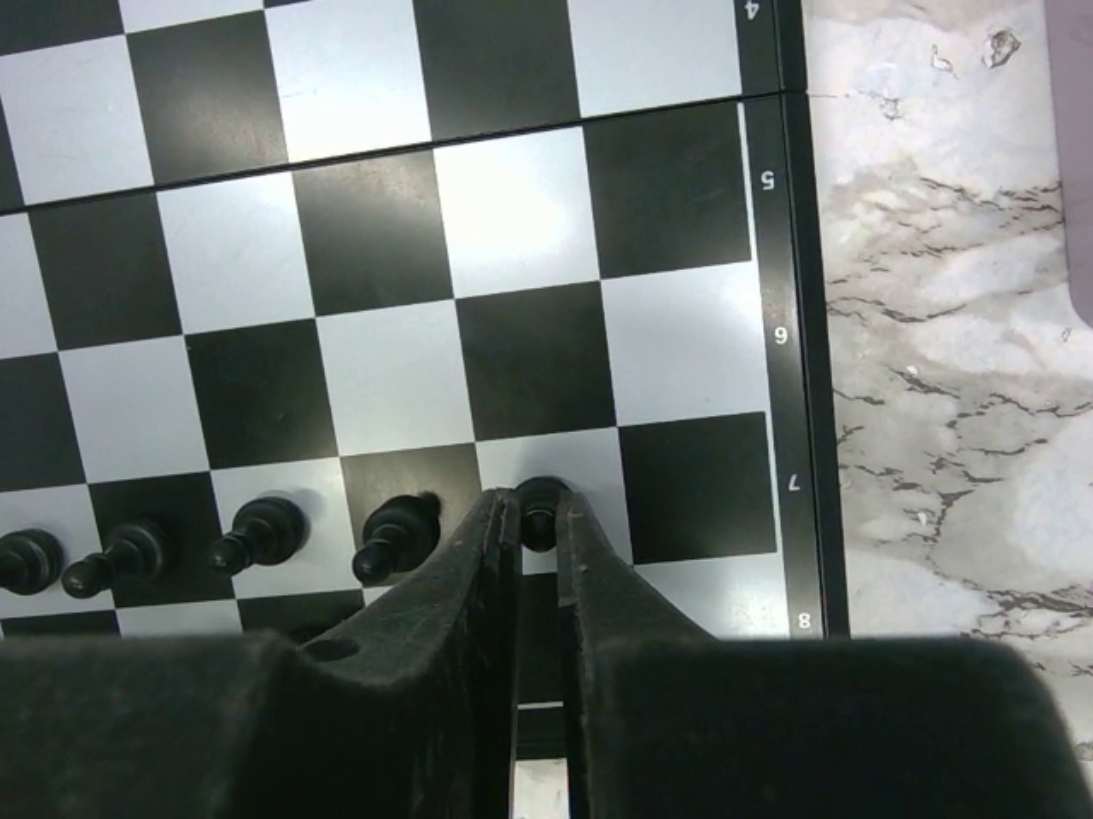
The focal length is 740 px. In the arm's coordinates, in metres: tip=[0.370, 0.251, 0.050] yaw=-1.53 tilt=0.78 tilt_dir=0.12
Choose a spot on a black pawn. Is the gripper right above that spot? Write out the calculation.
Black pawn: at (538, 514)
Going straight down, the gripper lands at: (548, 492)
Error right in the image: about -0.001 m
Error up in the image: about -0.003 m
Image right, in the arm's axes = (cos(yaw), sin(yaw)) = (cos(-1.53), sin(-1.53)) = (0.041, -0.999)
Image up, in the arm's axes = (-sin(yaw), cos(yaw)) = (0.999, 0.041)
Move = error right * image right + error up * image up = -0.001 * (0.041, -0.999) + (-0.003) * (0.999, 0.041) = (-0.003, 0.001) m
New position = tip + move = (0.370, 0.251) + (-0.003, 0.001) = (0.367, 0.252) m
Length of the move = sqrt((-0.003)^2 + 0.001^2) = 0.003 m
Lined up (within 0.02 m)? 0.003 < 0.02, so yes
